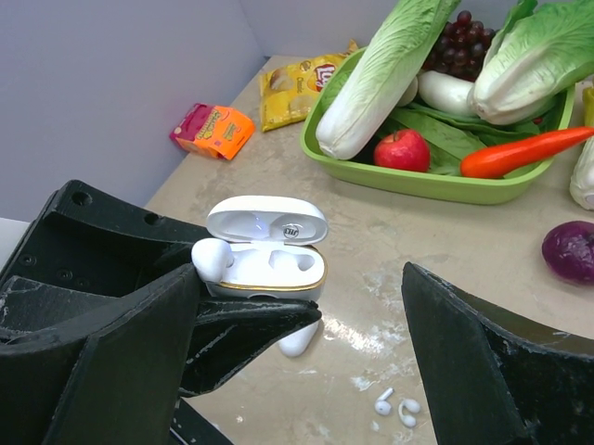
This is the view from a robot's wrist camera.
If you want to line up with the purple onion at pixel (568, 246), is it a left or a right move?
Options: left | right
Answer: right
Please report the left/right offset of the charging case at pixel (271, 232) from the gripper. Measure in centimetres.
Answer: Left by 1.3 cm
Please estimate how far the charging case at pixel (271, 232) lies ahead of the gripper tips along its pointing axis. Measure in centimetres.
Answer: 2.1 cm
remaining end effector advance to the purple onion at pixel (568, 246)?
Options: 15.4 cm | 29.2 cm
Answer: 15.4 cm
